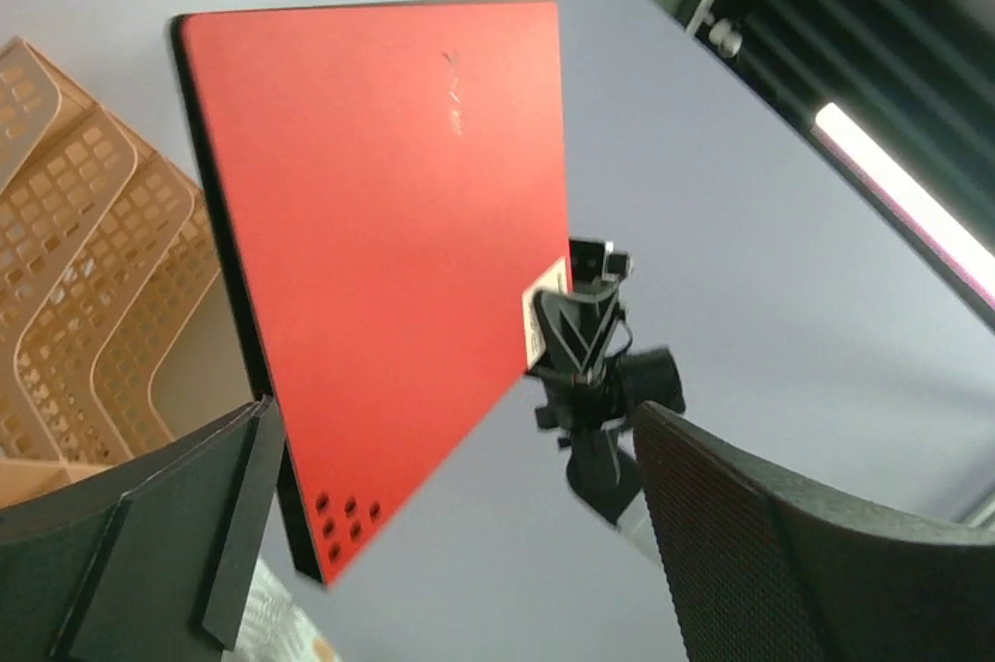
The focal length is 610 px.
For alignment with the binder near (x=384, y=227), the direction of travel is left.
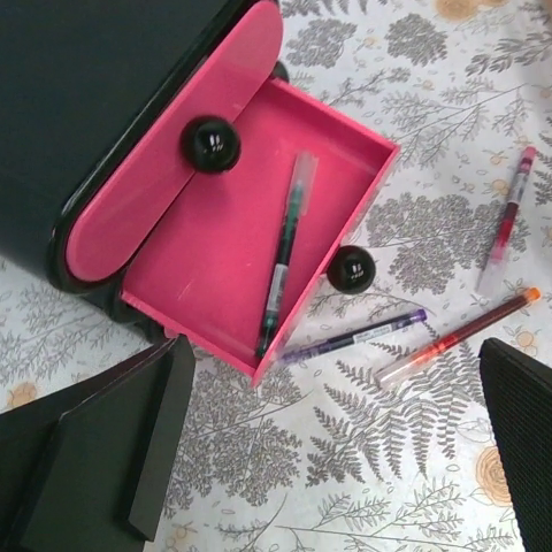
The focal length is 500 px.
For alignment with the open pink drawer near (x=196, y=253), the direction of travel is left.
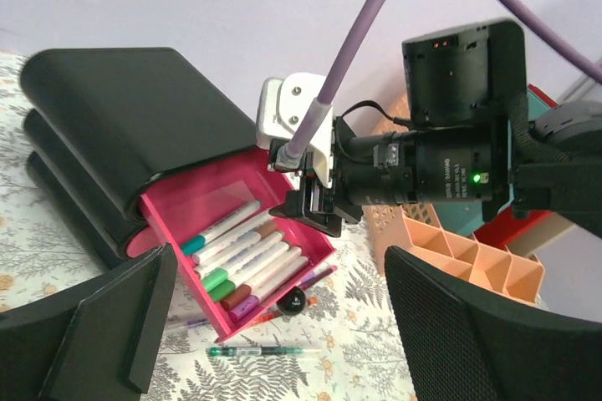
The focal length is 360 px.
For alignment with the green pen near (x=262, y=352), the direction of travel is left.
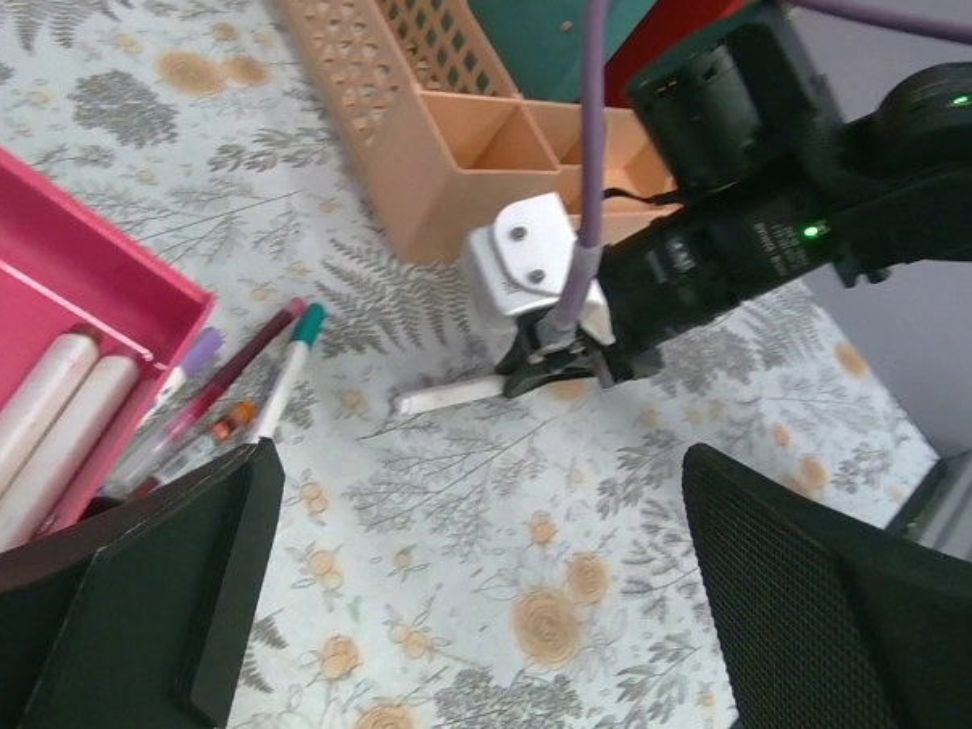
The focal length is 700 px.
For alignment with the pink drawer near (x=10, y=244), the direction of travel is left.
